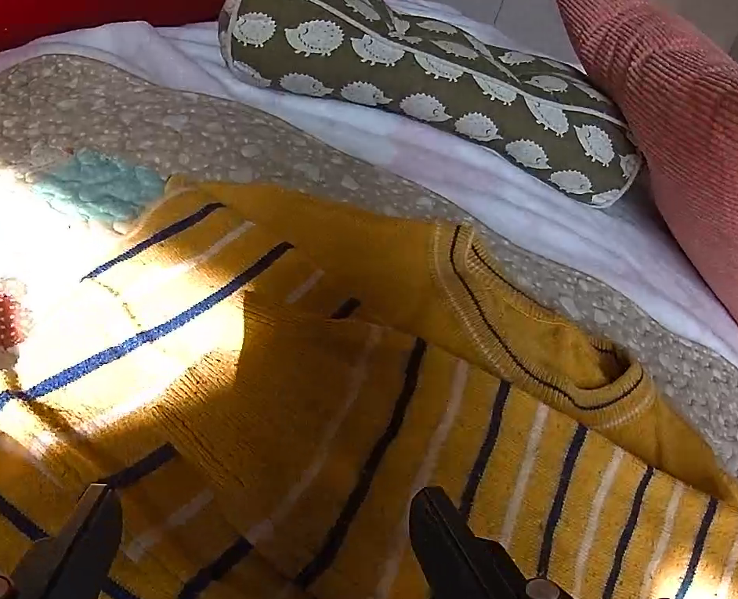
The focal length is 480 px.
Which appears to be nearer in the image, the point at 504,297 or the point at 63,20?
the point at 504,297

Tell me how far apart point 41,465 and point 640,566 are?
0.237 m

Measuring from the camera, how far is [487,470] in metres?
0.175

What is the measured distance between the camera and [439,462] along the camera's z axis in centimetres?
17.1

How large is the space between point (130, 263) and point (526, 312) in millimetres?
195

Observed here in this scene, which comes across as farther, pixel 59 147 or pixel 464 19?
pixel 464 19

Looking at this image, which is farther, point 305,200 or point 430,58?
point 430,58

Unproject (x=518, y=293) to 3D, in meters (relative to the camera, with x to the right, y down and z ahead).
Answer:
(0.085, -0.005, 0.265)

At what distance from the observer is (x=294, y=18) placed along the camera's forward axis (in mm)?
335

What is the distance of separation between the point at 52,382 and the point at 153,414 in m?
0.038

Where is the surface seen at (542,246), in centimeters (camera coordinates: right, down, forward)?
(12.9, -4.1, 33.9)

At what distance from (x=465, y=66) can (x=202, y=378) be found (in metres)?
0.345

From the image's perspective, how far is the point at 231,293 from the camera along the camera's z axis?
0.193 metres

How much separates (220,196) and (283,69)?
0.185 metres

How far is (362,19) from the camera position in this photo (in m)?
0.353

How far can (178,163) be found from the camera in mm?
262

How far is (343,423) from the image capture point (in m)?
0.170

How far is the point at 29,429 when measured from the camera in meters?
0.125

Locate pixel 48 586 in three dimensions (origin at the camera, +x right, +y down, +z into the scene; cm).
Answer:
(-5.0, 4.6, 5.5)

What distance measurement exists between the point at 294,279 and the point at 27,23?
0.412 m

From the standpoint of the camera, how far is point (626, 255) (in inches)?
15.60

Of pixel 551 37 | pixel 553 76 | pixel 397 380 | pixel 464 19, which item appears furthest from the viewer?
pixel 551 37

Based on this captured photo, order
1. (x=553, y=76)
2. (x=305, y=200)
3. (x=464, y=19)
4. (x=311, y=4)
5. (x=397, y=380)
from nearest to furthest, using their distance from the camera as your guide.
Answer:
1. (x=397, y=380)
2. (x=305, y=200)
3. (x=311, y=4)
4. (x=553, y=76)
5. (x=464, y=19)
